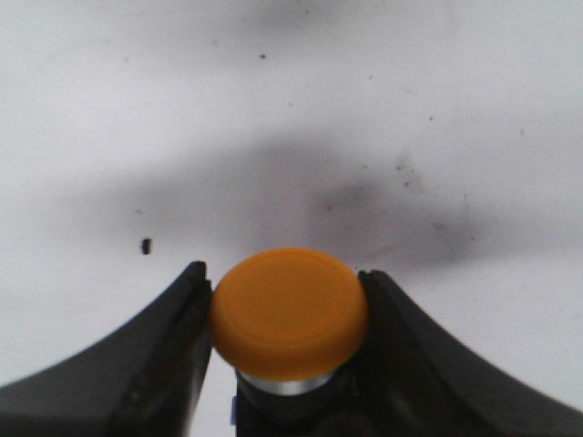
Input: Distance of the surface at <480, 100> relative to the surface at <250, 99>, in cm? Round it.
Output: 7 centimeters.
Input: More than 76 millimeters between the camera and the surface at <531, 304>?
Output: Yes.
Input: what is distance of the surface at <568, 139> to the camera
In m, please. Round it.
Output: 0.15 meters.
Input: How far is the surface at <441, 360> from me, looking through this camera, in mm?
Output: 77 millimeters.
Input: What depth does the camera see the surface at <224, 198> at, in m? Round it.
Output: 0.15 meters.
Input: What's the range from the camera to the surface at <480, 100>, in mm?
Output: 144 millimeters.
